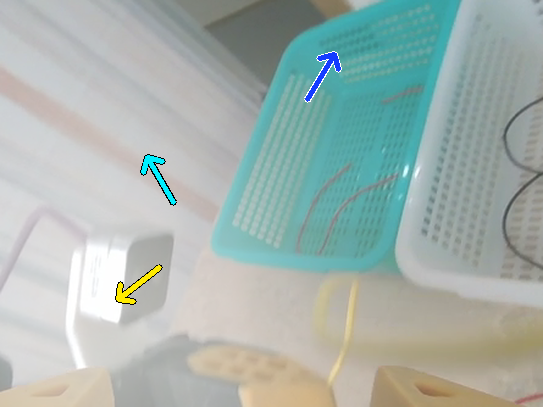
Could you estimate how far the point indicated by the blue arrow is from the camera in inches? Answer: 27.4 inches.
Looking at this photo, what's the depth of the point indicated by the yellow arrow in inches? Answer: I'd say 7.8 inches.
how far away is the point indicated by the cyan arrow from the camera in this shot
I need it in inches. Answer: It's roughly 31.9 inches from the lens.
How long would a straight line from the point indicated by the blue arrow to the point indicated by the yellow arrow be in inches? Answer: It comes to 22.8 inches.
